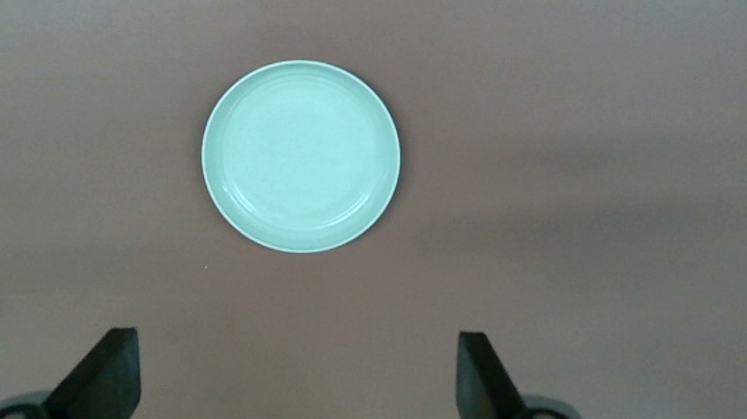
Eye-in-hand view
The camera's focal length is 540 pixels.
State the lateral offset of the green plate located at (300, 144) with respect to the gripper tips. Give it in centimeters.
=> left 2.6 cm
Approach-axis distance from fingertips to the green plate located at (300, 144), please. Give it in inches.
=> around 15.8 in
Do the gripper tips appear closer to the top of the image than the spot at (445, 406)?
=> yes
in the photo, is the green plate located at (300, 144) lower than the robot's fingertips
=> no
